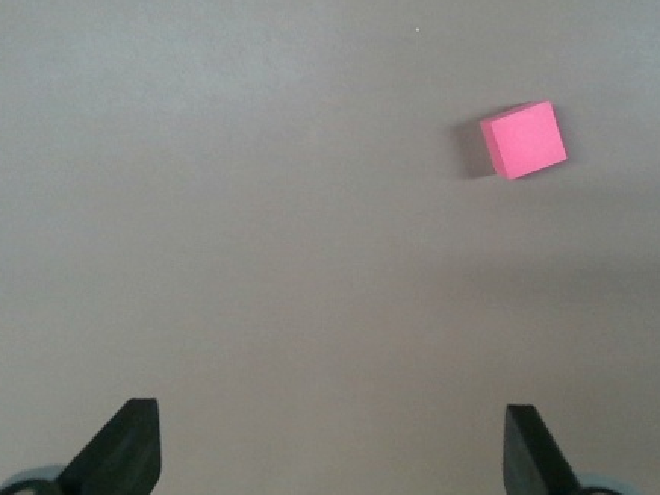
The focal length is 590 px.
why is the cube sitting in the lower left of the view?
it isn't, it's in the upper right
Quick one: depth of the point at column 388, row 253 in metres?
Roughly 0.640 metres from the viewpoint.
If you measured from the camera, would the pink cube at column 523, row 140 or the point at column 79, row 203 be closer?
The pink cube at column 523, row 140 is closer to the camera.
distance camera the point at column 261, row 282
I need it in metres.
It's roughly 0.660 metres from the lens.
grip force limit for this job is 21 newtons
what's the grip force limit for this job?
the grip force limit is 21 newtons.
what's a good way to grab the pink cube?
line the fingers up with two opposite sides and squeeze gently.
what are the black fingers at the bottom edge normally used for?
they're used to grip and hold things.
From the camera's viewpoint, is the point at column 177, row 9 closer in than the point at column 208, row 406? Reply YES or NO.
YES
